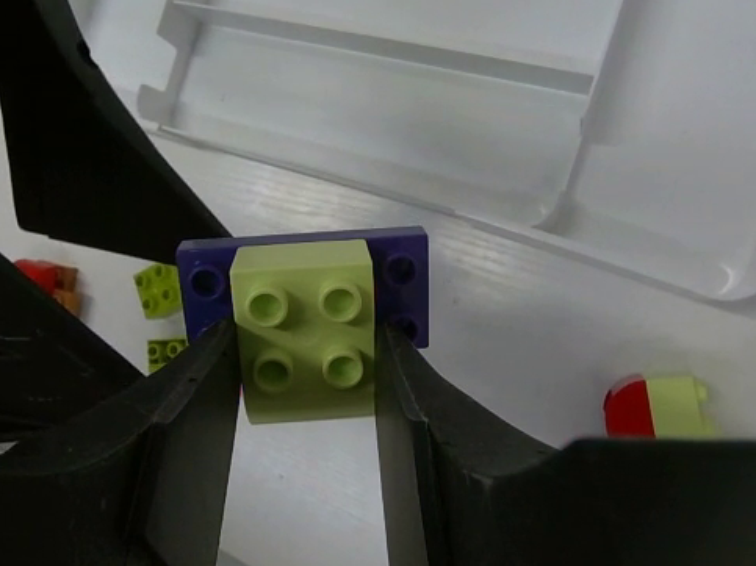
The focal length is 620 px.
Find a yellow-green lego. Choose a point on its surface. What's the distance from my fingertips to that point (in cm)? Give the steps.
Where the fingertips would meet: at (307, 334), depth ≈ 14.9 cm
Yellow-green lego: at (302, 297), depth ≈ 13.6 cm
Forward = object depth − fingertip depth = 13.6 − 14.9 = -1.3 cm
Right of the fingertips ≈ 0.0 cm
Down from the fingertips ≈ -1.0 cm
Straight-line distance = √(forward² + right² + down²) = √((-1.3)² + 0.0² + (-1.0)²) = 1.6 cm
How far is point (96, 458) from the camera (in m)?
0.07
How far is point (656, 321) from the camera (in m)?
0.30
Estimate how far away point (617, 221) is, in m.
0.31
